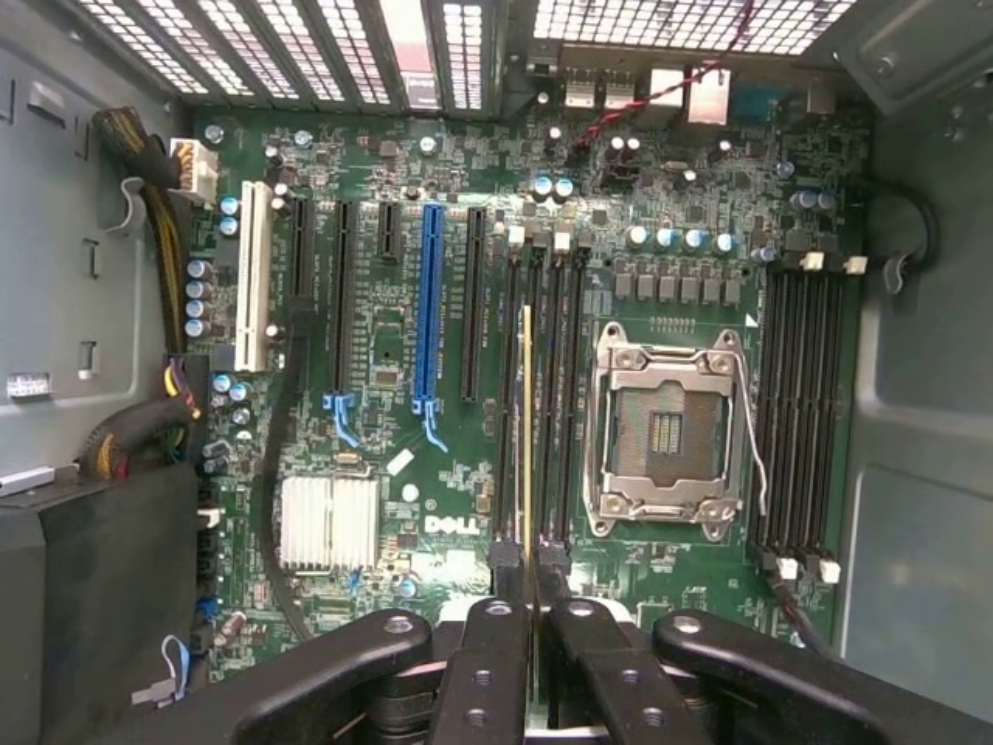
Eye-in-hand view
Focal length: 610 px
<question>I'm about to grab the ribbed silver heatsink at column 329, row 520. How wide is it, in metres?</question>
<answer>0.046 metres</answer>
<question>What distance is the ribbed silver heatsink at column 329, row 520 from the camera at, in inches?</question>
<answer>11.4 inches</answer>
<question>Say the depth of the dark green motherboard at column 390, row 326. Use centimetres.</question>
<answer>29.1 centimetres</answer>
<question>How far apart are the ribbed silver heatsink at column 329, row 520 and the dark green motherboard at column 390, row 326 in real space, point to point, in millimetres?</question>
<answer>96 millimetres</answer>
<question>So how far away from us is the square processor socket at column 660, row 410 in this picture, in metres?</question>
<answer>0.292 metres</answer>
